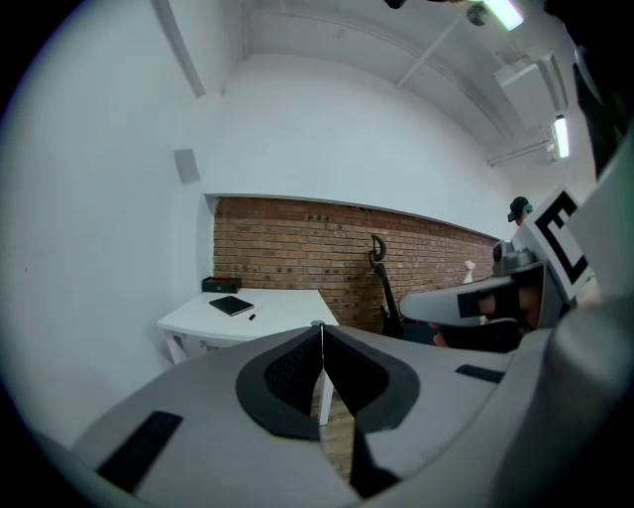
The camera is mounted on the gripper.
What is the Euclidean distance between the notebook at column 232, row 307 and the spot at pixel column 215, row 164?
(A) 92.1 centimetres (B) 37.2 centimetres (C) 23.6 centimetres (D) 58.6 centimetres
A
Under 100 centimetres from the camera, the notebook at column 232, row 307?
(A) Yes (B) No
A
Compare the spot at pixel column 429, row 187 with the spot at pixel column 215, row 164: which one is closer to the camera?
(A) the spot at pixel column 215, row 164 (B) the spot at pixel column 429, row 187
A
What's the camera depth reading for the spot at pixel column 433, row 286?
(A) 139.9 centimetres (B) 205.5 centimetres (C) 443.3 centimetres (D) 301.8 centimetres
A
Who's closer to the camera, the spot at pixel column 282, row 247 or the spot at pixel column 453, row 209?
(A) the spot at pixel column 282, row 247 (B) the spot at pixel column 453, row 209
A
What depth would a depth sensor at the camera report for the spot at pixel column 282, row 133?
(A) 132.1 centimetres (B) 89.1 centimetres
B
Estimate, in the real 3D scene, the distance from the spot at pixel column 433, row 286 to the spot at pixel column 282, row 133.
(A) 201.0 centimetres (B) 707.0 centimetres (C) 377.0 centimetres
A
